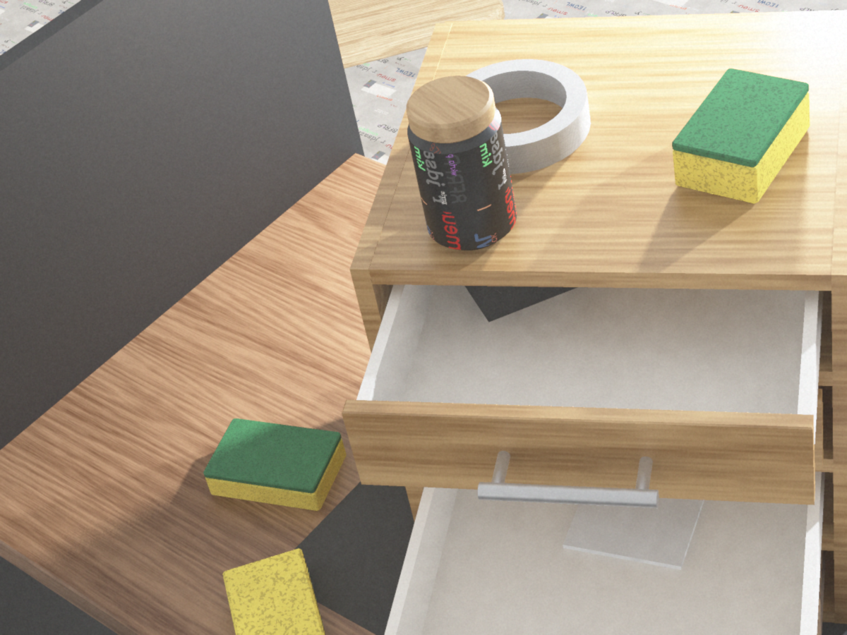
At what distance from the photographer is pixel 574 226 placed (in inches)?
44.81

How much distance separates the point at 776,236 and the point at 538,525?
0.31 m

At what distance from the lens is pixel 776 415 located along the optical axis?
39.56 inches

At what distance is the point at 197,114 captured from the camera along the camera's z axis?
1.64 meters

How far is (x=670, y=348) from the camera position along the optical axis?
1155mm

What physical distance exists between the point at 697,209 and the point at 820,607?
31.7 centimetres

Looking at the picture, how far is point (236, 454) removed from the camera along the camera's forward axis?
1.49 meters

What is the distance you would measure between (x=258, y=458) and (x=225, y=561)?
0.10 meters

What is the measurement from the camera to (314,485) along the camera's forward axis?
57.03 inches

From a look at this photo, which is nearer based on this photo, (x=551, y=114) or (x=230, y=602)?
(x=551, y=114)

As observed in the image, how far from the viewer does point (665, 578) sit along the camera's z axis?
4.020 feet

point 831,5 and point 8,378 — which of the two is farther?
point 831,5

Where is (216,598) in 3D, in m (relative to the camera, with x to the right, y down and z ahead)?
(-0.170, 0.231, 1.413)

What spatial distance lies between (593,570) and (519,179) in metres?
0.29

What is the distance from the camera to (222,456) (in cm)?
149.2

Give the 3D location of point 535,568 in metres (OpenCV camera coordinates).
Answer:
(0.082, 0.183, 1.252)

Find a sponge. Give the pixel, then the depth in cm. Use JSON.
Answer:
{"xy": [275, 463], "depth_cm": 147.5}

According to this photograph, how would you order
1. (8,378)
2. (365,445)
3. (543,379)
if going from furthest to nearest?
(8,378)
(543,379)
(365,445)
